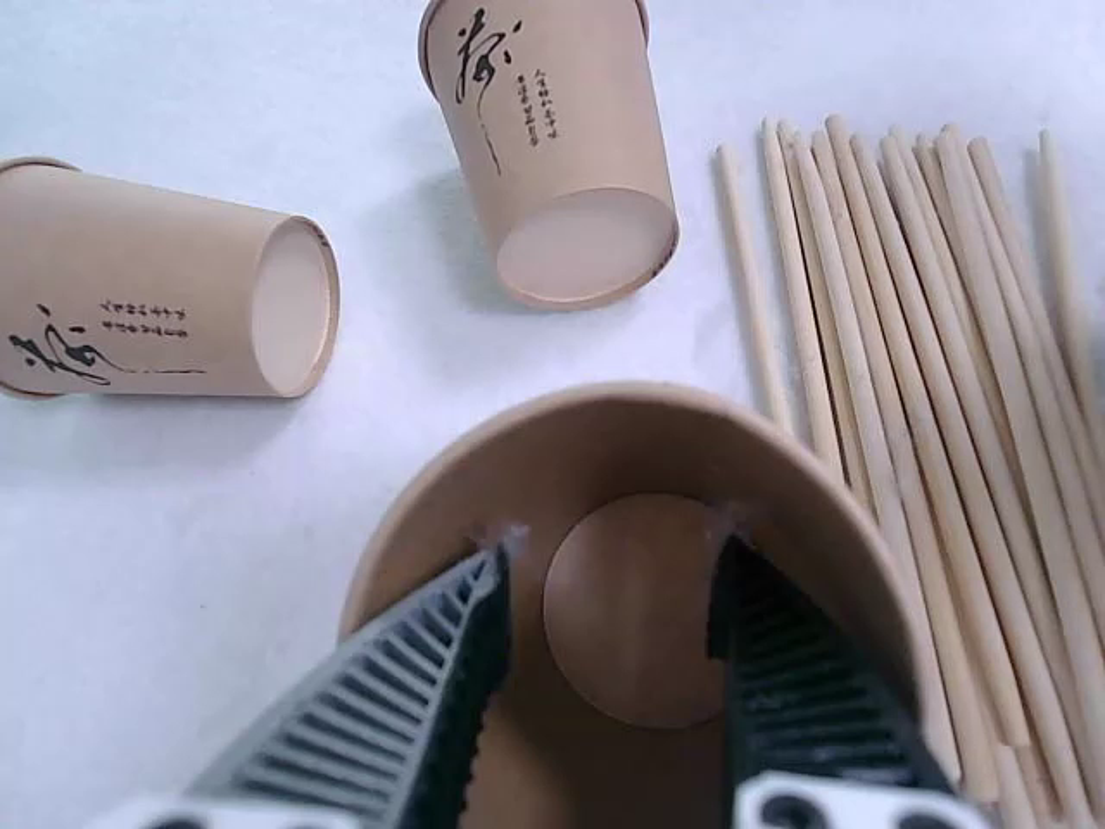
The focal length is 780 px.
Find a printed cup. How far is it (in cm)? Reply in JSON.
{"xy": [553, 121], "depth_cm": 20.2}
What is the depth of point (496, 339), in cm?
24.2
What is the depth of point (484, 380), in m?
0.234
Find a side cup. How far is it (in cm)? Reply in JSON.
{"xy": [140, 311], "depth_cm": 20.7}
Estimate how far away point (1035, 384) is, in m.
0.194
